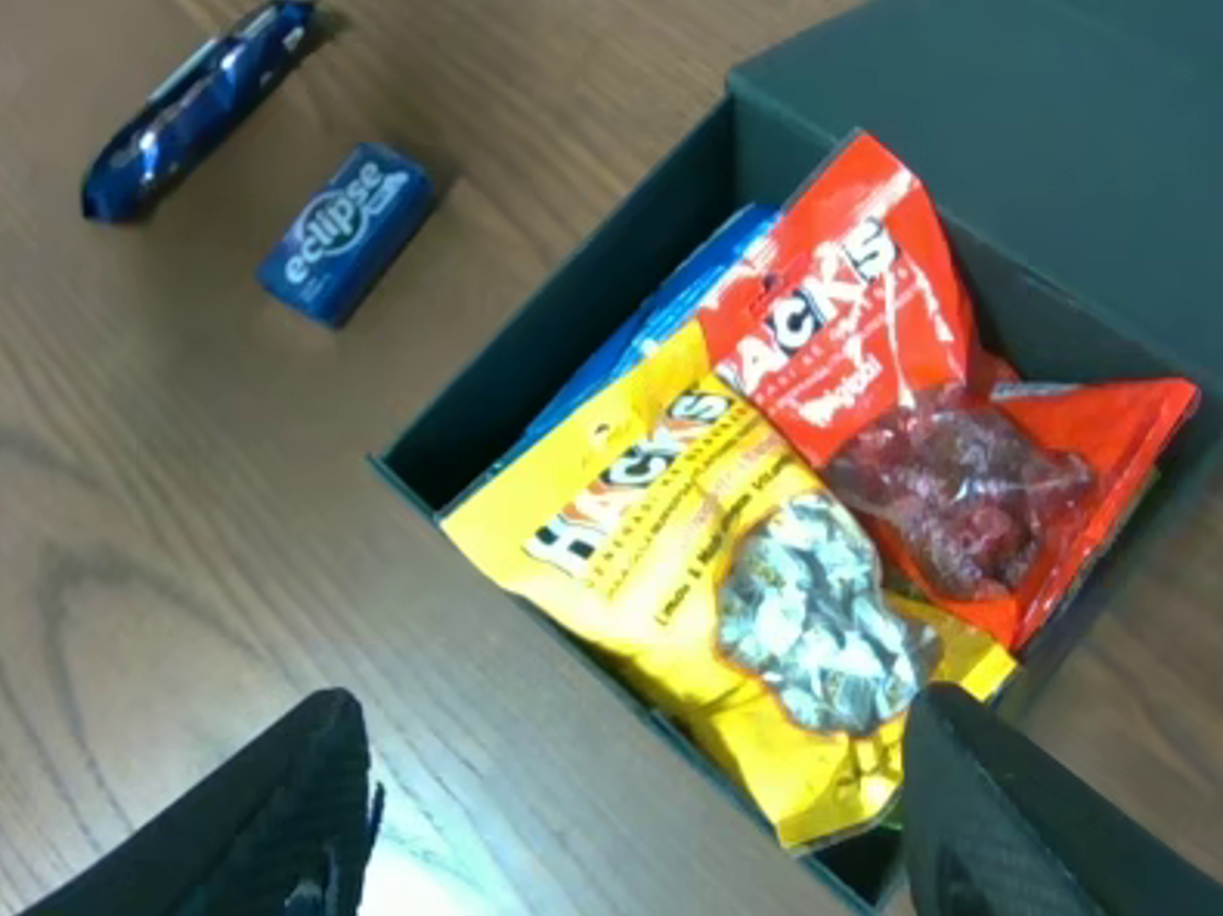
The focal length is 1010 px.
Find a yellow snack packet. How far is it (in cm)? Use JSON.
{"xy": [664, 527], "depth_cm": 29.9}
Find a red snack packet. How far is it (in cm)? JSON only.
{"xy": [992, 468], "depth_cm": 31.0}
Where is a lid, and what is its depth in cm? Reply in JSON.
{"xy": [1150, 103], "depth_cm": 41.6}
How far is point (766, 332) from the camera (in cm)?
34.5
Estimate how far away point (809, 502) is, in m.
0.32
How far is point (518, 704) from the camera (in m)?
0.36
